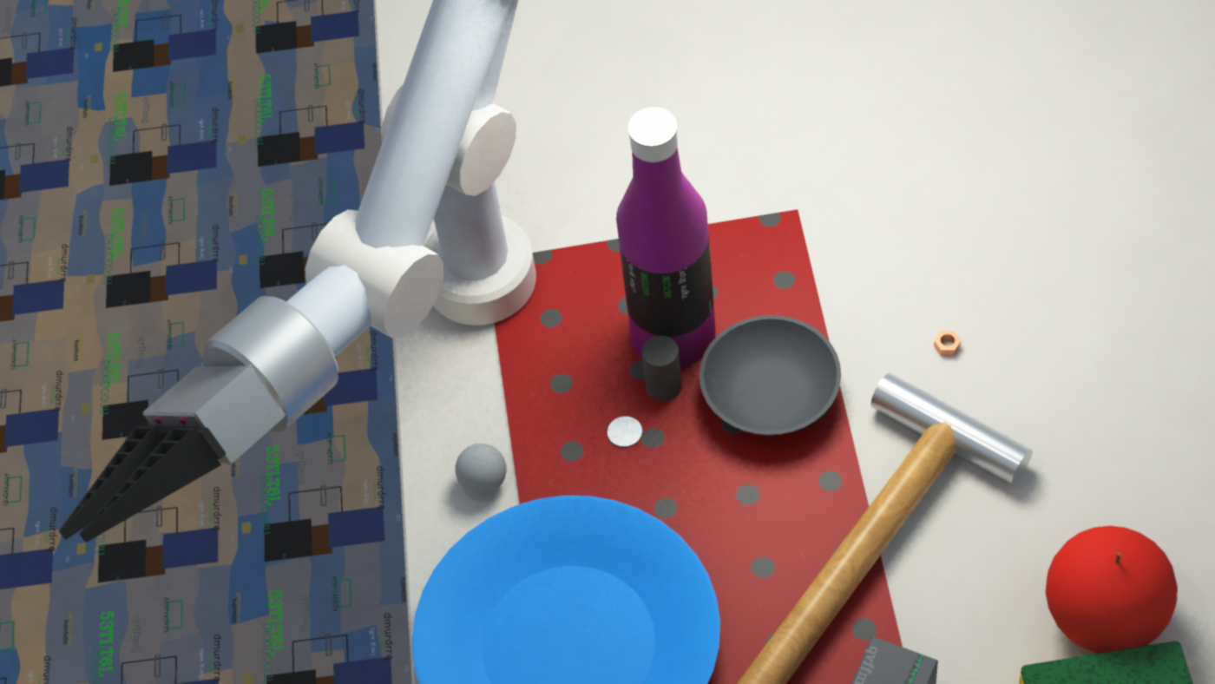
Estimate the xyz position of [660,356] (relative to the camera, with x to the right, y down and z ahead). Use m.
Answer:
(0.036, 0.010, 1.550)

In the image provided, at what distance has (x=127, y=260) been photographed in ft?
9.176

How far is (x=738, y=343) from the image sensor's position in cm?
158.6

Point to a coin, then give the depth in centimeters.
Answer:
(624,431), 157.0 centimeters

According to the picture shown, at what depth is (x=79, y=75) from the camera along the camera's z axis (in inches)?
116.97

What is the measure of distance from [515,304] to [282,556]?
1.010m

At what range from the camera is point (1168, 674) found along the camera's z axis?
4.604 feet

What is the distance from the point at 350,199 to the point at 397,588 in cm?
54.8

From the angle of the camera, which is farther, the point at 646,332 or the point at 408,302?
the point at 646,332

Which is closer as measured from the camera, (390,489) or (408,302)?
(408,302)

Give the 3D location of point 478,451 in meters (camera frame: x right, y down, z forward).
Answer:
(-0.086, 0.074, 1.534)

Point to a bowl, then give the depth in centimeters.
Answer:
(770, 375), 158.3 centimeters

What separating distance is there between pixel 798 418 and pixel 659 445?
0.097 metres

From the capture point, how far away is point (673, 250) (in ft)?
4.864

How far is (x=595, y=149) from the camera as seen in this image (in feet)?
5.621

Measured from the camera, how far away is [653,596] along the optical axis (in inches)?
58.76

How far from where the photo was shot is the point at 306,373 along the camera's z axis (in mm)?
1408

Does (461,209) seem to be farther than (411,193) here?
Yes

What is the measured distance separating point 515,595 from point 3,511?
127.4cm
